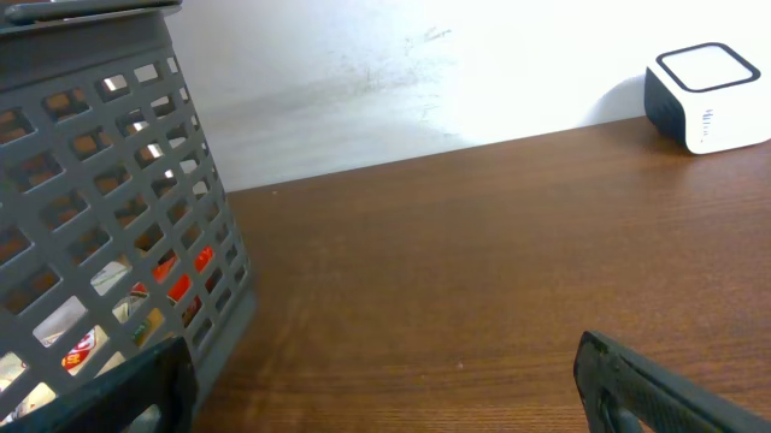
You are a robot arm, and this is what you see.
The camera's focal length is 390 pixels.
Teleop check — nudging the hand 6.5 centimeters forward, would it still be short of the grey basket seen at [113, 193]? yes
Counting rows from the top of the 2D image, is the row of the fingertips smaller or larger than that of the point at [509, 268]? The row number is larger for the fingertips.
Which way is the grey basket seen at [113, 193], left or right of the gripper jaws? Should be left.
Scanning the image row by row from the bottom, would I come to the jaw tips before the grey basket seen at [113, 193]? Yes.
